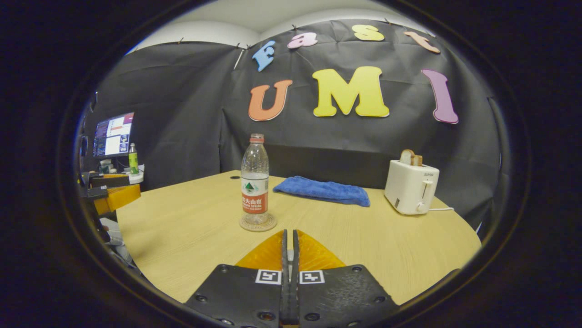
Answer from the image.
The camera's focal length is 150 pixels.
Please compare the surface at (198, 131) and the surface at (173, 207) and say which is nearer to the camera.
surface at (173, 207)
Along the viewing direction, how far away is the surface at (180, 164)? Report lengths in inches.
31.3
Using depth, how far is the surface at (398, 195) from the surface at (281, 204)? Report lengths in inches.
15.1
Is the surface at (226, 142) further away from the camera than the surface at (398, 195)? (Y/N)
Y
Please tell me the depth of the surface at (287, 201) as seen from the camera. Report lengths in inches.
18.7
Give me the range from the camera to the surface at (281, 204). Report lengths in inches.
17.7
